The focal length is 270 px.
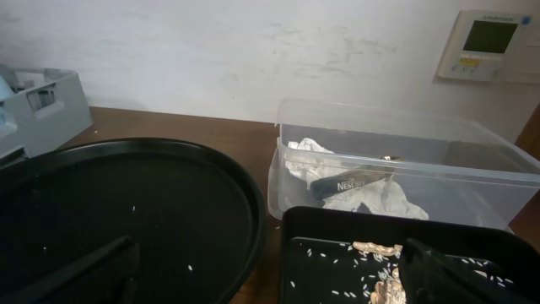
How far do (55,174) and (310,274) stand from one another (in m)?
0.379

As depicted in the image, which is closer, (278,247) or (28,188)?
(278,247)

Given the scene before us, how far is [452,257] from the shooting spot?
12.41 inches

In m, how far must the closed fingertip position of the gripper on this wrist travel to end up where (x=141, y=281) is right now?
0.224

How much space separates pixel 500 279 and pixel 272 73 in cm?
47.7

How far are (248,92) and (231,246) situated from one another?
1.225 feet

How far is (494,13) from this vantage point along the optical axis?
0.488 metres

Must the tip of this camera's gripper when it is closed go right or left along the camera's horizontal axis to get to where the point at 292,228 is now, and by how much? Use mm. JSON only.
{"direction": "right", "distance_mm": 29}

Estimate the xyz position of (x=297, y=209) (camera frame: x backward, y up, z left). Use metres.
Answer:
(-0.308, -0.065, -0.033)

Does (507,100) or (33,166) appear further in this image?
(507,100)

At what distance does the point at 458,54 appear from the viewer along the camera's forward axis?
52.7cm

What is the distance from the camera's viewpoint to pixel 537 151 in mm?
568

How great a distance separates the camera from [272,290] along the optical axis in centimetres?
26.4

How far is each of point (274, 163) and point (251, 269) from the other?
0.685 feet

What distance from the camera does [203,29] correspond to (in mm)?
537

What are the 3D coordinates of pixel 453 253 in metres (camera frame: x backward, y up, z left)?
(-0.319, -0.120, -0.218)

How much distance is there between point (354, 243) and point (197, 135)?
35.7 cm

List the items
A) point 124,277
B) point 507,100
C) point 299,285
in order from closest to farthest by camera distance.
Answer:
1. point 124,277
2. point 299,285
3. point 507,100

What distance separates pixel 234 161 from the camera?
427 millimetres

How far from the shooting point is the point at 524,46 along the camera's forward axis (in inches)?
20.18

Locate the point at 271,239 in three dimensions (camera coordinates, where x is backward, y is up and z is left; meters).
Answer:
(-0.322, -0.103, -0.004)

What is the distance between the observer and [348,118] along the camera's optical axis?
1.503 feet

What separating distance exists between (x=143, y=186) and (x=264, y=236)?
7.70 inches

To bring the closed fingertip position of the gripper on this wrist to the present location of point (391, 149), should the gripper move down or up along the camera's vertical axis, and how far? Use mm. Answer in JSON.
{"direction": "up", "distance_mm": 39}

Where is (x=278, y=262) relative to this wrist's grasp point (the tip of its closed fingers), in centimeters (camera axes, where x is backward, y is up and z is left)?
(-19.7, -8.3, -1.2)

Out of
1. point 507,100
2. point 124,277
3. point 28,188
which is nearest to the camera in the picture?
point 124,277

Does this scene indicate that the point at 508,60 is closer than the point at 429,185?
No
